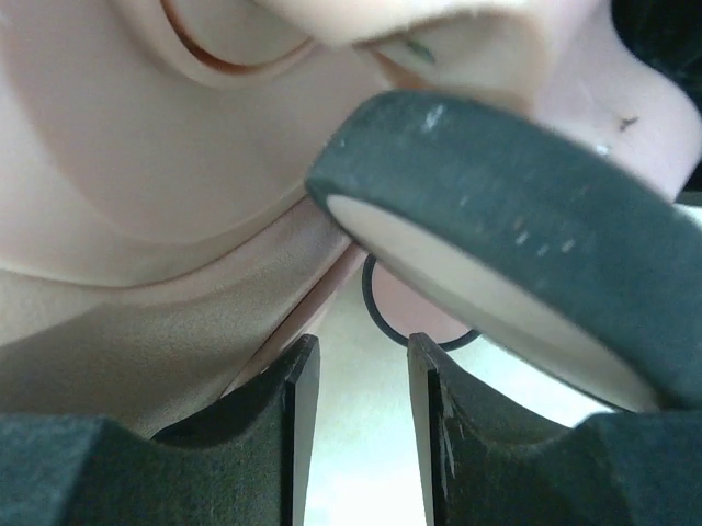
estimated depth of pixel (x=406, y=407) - 0.231 meters
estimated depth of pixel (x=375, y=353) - 0.235 meters
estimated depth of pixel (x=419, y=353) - 0.124 meters
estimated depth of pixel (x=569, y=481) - 0.039 meters
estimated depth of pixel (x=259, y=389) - 0.097 meters
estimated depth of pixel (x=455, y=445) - 0.072 meters
